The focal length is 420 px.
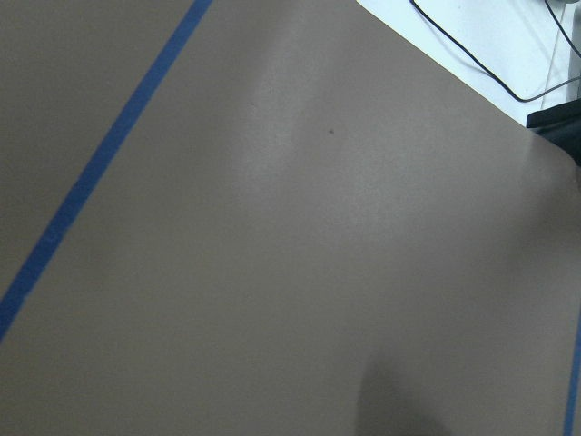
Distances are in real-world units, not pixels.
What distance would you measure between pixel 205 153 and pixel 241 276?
0.082 m

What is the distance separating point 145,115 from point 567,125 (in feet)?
1.293

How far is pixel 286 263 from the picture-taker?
27.7 cm

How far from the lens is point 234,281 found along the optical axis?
26.2cm

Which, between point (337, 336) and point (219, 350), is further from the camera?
point (337, 336)

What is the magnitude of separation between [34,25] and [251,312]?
213mm

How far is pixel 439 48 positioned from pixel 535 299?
327mm

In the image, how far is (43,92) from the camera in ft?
0.793

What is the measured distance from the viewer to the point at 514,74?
564 mm

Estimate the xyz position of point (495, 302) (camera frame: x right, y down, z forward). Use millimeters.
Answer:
(163, 65, 337)

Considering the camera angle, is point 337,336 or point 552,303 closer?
point 337,336

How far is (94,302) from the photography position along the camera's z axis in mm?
231

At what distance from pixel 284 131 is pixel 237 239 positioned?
85 millimetres

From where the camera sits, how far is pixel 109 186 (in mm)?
245

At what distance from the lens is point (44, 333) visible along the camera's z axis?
8.66 inches

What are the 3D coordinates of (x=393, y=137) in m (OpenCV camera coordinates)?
(0.080, -0.065, 0.331)

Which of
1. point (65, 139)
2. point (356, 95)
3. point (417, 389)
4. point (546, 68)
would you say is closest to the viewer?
point (65, 139)

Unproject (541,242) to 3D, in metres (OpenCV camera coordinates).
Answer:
(0.219, 0.020, 0.369)

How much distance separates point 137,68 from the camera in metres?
0.265

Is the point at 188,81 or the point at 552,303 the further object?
the point at 552,303

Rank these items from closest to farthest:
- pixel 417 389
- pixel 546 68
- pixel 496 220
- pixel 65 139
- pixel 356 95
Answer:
pixel 65 139, pixel 417 389, pixel 356 95, pixel 496 220, pixel 546 68

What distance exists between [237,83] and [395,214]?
14.9 cm

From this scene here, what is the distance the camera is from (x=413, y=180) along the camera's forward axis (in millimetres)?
330
